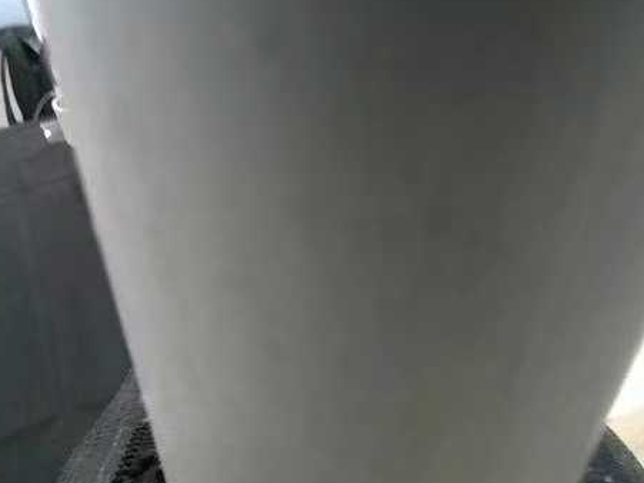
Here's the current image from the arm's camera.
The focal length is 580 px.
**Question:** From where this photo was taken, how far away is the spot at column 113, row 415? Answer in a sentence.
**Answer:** Measured from the camera, the spot at column 113, row 415 is 6.9 cm away.

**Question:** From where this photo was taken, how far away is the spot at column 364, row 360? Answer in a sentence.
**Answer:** Measured from the camera, the spot at column 364, row 360 is 4.9 cm away.

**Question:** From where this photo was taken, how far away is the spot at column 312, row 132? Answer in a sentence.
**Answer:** Measured from the camera, the spot at column 312, row 132 is 4.2 cm away.

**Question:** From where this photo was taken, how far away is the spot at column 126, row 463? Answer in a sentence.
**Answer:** Measured from the camera, the spot at column 126, row 463 is 6.1 cm away.

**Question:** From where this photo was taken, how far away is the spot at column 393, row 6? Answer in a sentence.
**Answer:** Measured from the camera, the spot at column 393, row 6 is 3.9 cm away.

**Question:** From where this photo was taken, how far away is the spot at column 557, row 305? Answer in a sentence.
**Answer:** Measured from the camera, the spot at column 557, row 305 is 4.8 cm away.

